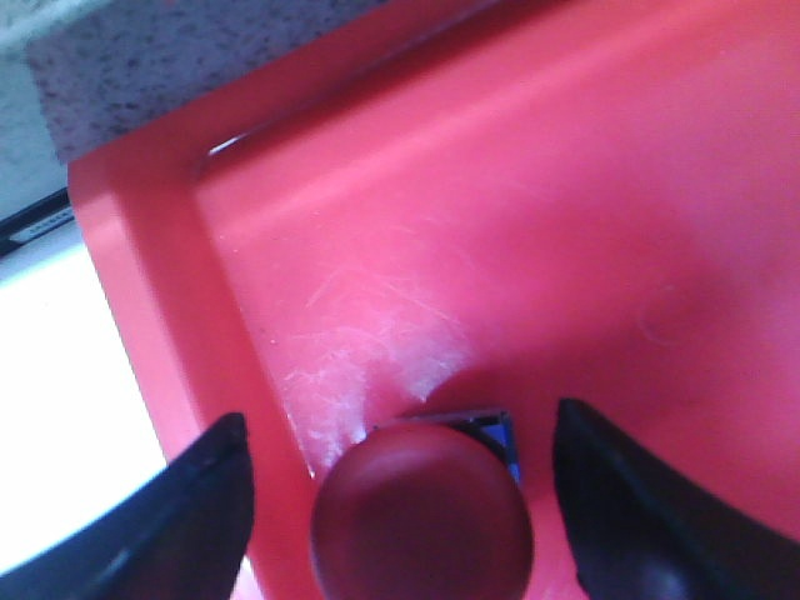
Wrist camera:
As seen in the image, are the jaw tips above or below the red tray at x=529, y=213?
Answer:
below
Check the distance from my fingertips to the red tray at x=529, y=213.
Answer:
~95 millimetres
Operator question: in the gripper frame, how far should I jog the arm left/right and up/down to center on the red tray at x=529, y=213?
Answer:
right 36 millimetres, up 26 millimetres
